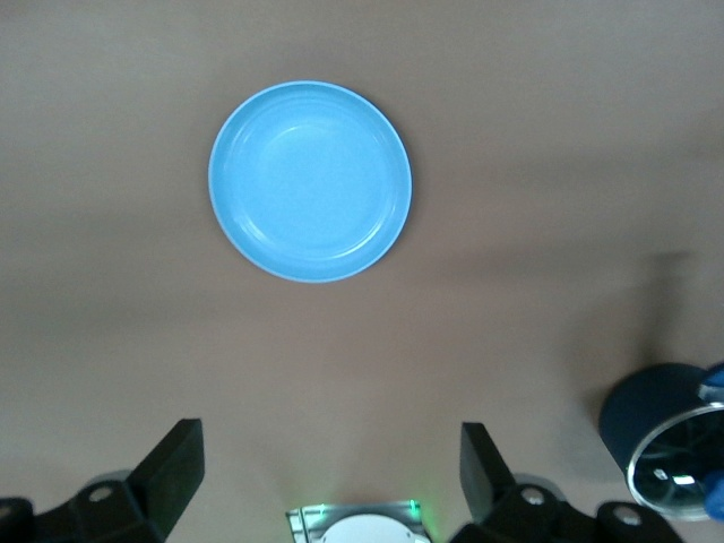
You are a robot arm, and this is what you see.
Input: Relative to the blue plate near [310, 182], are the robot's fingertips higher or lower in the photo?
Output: Lower
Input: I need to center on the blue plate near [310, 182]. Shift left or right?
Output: Left
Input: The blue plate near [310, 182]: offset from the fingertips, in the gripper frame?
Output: Left 42 mm, up 118 mm, forward 298 mm
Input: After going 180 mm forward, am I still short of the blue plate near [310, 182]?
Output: Yes
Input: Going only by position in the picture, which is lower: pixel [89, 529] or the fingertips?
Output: Pixel [89, 529]
